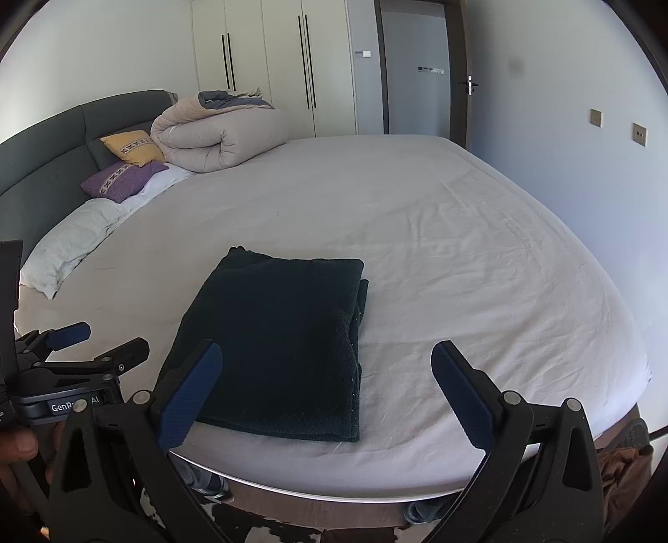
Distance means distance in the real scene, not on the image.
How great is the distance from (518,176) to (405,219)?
1438 millimetres

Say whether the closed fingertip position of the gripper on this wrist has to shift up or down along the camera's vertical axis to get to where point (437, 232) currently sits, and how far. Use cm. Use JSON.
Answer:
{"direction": "up", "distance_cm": 11.7}

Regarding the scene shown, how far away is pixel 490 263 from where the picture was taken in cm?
42.5

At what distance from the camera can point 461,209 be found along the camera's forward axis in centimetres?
60.4

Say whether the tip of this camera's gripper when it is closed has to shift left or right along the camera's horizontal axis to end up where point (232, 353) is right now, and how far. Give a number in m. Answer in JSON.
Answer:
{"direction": "left", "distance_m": 0.123}

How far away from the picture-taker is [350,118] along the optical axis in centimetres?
202.6

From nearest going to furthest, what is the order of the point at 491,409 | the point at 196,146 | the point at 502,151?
1. the point at 491,409
2. the point at 196,146
3. the point at 502,151

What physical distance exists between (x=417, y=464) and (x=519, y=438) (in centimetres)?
22.6

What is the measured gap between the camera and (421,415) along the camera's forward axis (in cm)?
24.2

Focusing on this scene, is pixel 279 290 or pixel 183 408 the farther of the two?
pixel 279 290

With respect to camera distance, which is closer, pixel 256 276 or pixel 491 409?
pixel 491 409

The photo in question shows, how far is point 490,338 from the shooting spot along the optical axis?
30.2 centimetres

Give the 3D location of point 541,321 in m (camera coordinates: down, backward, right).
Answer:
(0.082, -0.300, 0.327)

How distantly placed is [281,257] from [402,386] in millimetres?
340

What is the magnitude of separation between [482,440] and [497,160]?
83.08 inches

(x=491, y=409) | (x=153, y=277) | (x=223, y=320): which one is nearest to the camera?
(x=491, y=409)

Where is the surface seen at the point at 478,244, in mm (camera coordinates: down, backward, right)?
(-50, -477, 305)

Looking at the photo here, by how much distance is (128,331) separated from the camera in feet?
1.209

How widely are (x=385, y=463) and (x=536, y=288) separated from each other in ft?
1.240

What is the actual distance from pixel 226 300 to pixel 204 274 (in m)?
0.158

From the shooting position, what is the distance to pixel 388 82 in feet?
7.464

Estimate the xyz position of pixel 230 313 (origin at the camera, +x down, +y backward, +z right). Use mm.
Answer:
(64, -352, -146)

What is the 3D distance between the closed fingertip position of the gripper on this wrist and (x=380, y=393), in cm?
18.5

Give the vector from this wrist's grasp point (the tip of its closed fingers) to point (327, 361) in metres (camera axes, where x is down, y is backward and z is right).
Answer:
(0.064, -0.141, -0.006)

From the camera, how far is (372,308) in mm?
382

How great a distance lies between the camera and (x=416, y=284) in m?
0.412
